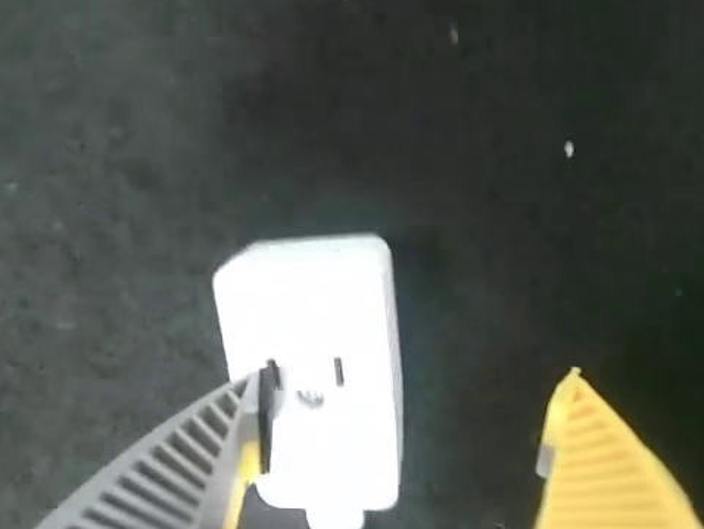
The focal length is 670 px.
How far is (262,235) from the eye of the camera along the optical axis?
0.123m

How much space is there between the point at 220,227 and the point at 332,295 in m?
0.028

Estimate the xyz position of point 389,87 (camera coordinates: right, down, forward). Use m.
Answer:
(0.006, -0.030, 0.116)

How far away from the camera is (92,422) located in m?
0.132

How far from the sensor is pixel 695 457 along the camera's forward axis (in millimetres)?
139

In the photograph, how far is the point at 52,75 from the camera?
0.371 ft

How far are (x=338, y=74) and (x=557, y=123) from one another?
0.126 feet

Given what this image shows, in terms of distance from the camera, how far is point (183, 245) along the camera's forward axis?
12.2 centimetres

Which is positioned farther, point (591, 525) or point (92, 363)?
point (92, 363)

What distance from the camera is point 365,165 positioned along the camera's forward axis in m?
0.120

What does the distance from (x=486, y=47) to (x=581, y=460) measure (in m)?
0.068

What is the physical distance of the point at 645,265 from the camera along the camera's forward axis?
127 mm

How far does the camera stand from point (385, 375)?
11.2 centimetres

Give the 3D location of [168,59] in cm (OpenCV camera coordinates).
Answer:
(-3.1, -3.5, 11.3)

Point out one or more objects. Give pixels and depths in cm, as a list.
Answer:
- white socket (310,363): 11.2 cm

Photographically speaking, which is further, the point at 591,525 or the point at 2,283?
the point at 2,283

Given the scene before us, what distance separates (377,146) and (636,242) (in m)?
0.050

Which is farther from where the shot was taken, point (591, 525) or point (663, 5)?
point (663, 5)
